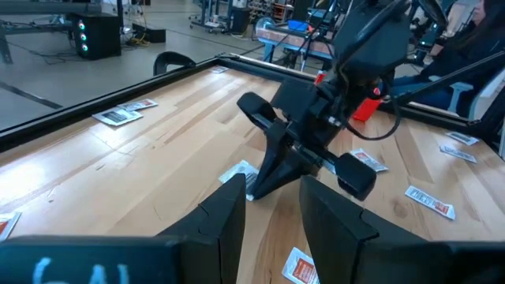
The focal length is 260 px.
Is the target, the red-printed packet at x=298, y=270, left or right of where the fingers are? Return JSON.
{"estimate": "right"}
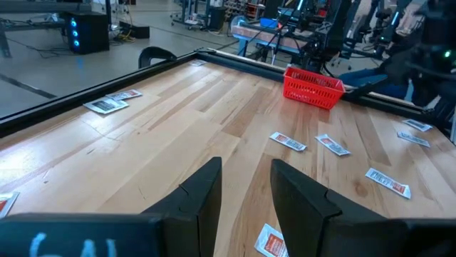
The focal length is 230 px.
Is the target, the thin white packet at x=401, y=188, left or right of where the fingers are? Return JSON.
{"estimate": "right"}
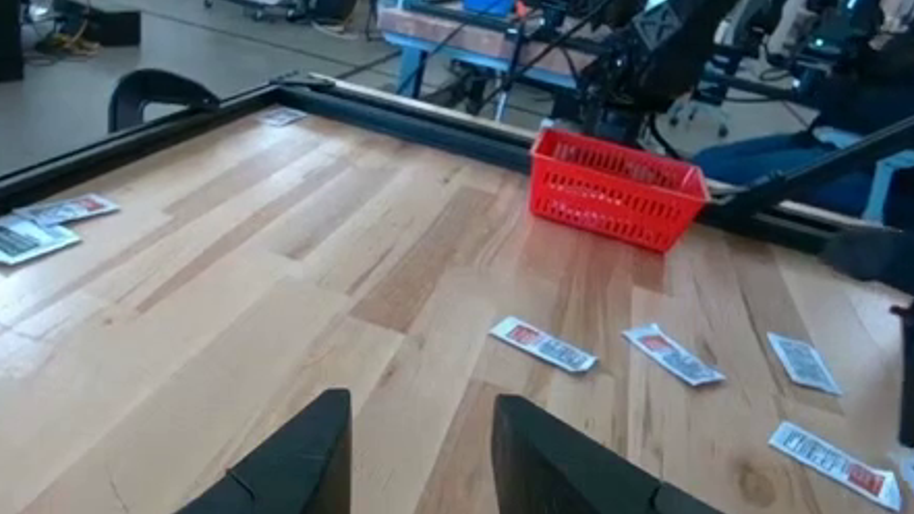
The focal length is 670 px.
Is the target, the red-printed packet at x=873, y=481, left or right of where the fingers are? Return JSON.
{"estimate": "right"}
